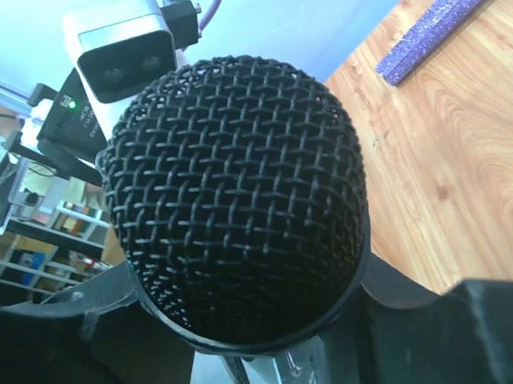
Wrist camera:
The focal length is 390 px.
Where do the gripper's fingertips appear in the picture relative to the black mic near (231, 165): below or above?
Below.
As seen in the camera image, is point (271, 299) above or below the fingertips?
Below.
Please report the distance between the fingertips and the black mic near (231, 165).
7.9 centimetres.
